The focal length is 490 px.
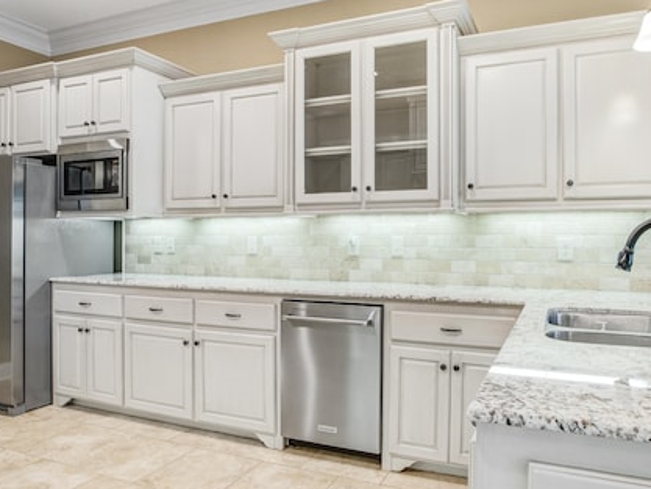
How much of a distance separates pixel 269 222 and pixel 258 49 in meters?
1.30

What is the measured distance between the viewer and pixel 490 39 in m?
2.59

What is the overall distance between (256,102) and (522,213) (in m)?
1.83

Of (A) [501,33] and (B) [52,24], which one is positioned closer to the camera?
(A) [501,33]

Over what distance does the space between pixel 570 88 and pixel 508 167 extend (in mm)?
506

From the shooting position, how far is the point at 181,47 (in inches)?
155

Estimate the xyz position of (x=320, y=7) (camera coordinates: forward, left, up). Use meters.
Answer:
(3.39, 0.03, 1.67)

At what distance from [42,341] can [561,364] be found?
358cm

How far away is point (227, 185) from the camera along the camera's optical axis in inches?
132

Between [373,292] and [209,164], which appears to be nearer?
[373,292]

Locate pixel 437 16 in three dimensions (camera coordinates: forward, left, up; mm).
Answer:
(2597, -615, 1242)

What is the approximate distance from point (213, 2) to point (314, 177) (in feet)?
5.82

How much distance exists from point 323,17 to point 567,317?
2.55 meters

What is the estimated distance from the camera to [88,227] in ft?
12.8

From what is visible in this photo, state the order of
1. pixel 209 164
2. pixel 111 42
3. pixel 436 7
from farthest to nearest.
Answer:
1. pixel 111 42
2. pixel 209 164
3. pixel 436 7

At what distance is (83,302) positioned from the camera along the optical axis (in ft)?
11.4

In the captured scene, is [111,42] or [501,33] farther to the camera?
[111,42]

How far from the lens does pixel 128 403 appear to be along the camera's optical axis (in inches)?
130

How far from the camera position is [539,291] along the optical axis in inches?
104

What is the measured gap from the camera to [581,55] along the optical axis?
243cm

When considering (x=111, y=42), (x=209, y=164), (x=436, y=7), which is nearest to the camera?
(x=436, y=7)

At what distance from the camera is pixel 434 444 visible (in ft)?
8.06

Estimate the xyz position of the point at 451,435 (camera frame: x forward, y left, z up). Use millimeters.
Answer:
(2420, -631, -943)
